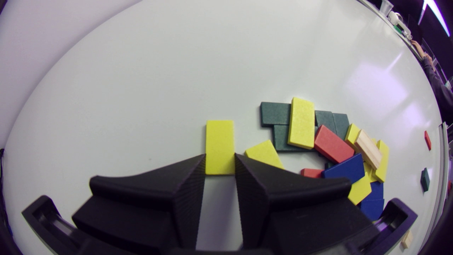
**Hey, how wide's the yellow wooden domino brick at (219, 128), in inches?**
0.9 inches.

